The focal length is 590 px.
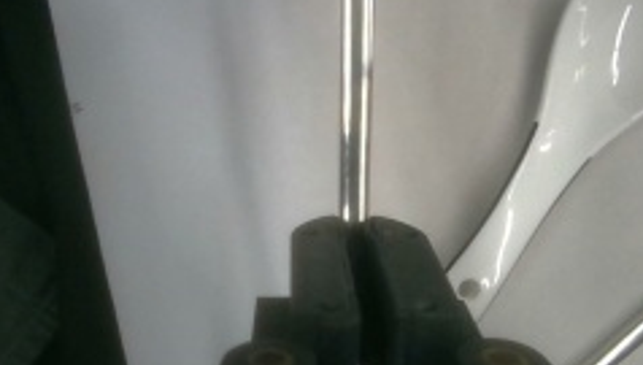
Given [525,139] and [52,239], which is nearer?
[525,139]

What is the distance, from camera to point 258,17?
0.178 metres

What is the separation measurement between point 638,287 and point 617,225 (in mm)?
20

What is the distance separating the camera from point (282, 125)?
17.6 centimetres

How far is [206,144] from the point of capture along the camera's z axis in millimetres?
174

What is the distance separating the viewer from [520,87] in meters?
0.182

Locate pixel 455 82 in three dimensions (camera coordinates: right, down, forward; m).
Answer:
(0.040, -0.030, 0.180)

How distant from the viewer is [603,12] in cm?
17.1

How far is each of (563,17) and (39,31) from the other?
158 mm

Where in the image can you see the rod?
(352, 104)

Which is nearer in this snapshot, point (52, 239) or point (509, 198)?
point (509, 198)

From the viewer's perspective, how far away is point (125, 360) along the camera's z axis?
0.169 m

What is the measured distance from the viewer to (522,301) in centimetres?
17.8

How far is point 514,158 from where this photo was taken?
0.180m

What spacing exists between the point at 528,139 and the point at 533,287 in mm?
45

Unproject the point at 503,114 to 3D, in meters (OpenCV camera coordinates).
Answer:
(0.055, -0.020, 0.181)

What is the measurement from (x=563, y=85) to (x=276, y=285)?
0.329ft
